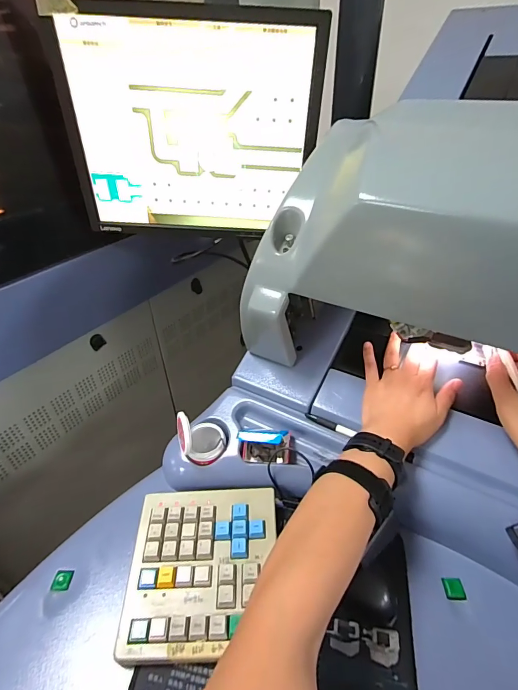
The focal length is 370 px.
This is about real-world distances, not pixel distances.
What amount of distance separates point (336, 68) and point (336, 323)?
844 millimetres

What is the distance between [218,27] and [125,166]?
233 millimetres

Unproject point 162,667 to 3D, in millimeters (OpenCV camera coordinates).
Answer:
(-91, 303, 350)

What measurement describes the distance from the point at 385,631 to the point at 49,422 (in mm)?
766

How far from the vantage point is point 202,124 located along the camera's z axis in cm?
54.9

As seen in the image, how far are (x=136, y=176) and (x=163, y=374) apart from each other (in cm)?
60.7

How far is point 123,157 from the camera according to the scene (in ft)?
1.92

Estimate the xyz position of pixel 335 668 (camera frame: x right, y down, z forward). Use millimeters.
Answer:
(70, 296, 341)

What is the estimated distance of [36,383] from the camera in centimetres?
77.0

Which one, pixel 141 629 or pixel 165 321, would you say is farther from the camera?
pixel 165 321

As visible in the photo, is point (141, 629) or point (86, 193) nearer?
point (141, 629)

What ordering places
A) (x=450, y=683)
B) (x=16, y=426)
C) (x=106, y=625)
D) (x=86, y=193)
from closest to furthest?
(x=450, y=683)
(x=106, y=625)
(x=86, y=193)
(x=16, y=426)

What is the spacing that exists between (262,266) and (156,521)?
319mm

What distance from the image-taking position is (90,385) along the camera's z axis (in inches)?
34.99

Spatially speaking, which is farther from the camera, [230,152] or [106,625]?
[230,152]

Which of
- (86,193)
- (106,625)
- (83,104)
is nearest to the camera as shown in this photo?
(106,625)

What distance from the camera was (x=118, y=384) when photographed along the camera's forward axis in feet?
3.16

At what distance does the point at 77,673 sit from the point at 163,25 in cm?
76.6

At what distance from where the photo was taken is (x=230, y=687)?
0.23m

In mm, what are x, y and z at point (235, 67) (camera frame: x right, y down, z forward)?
(-31, -376, 505)

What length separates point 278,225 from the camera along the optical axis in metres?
0.43

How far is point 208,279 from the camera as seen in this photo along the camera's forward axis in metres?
1.10

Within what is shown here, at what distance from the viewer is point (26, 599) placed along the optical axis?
40.6cm
